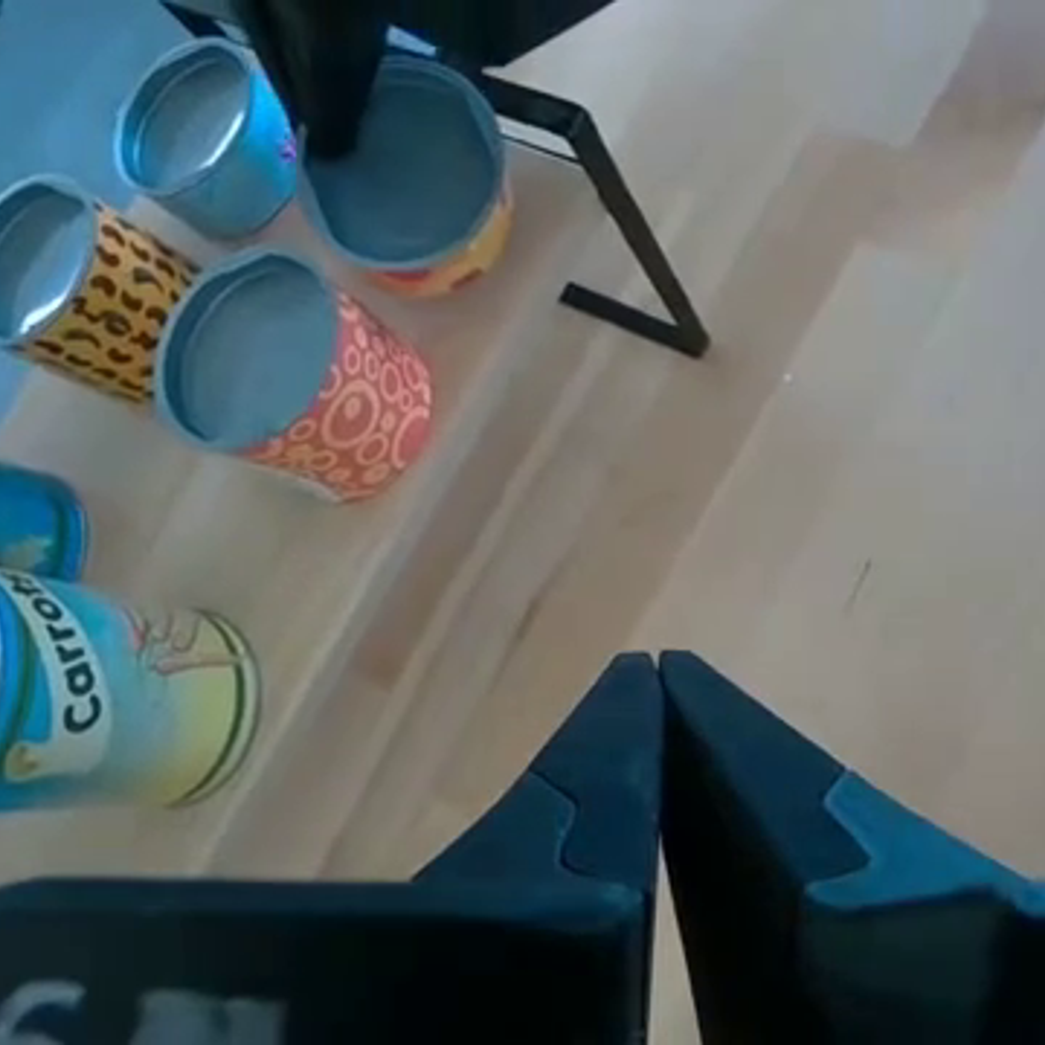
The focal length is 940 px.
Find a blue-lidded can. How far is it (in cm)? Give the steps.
Location: (207, 155)
Edges: (145, 74), (281, 210)
Size in pixels = sqrt((281 - 145)**2 + (210 - 74)**2) = 192 px
True size ~ 7.3 cm
Distance from the camera = focal length * true size / size in pixels = 940 * 7.3 / 192 = 35.7 cm
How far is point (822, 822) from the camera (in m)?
0.066
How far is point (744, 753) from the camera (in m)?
0.078
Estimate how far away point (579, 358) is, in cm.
46.9
